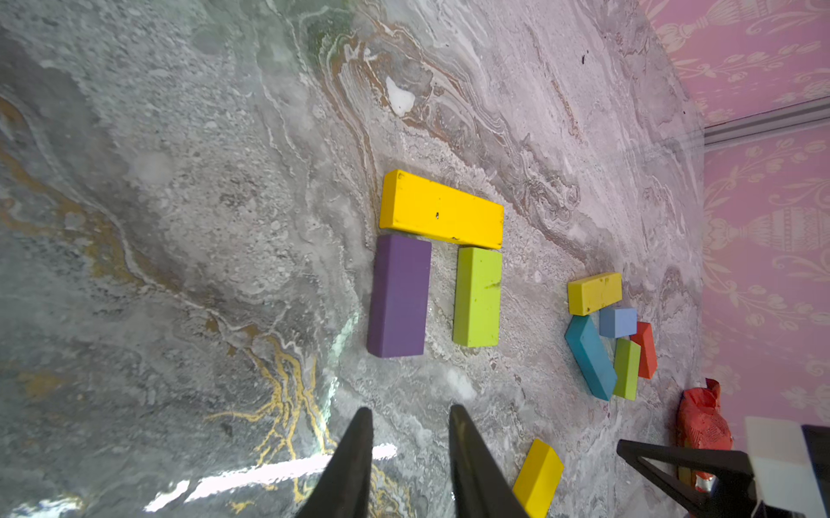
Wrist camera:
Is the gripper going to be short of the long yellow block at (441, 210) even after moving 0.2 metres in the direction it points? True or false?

False

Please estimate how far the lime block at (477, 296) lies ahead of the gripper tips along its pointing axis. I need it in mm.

Around 95 millimetres

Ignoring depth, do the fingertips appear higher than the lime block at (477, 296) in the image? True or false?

False

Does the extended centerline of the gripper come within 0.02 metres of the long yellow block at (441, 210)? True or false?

False

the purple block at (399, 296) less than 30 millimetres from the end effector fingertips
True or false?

False

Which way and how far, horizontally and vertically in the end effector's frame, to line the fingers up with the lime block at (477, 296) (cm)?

Right: 4 centimetres, down: 2 centimetres

